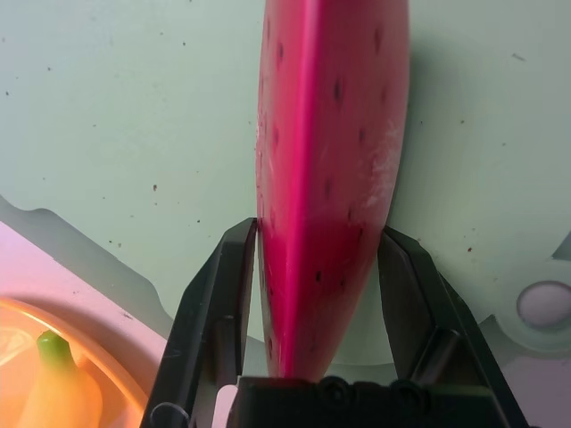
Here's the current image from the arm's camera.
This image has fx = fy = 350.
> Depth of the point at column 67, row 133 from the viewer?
15.8 centimetres
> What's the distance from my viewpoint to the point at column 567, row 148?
11.2 centimetres
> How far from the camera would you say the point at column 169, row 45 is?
13.7 centimetres
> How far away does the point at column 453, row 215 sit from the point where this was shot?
12.5 centimetres
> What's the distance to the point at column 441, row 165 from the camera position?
12.2 centimetres
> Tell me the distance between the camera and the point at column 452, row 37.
11.3 centimetres
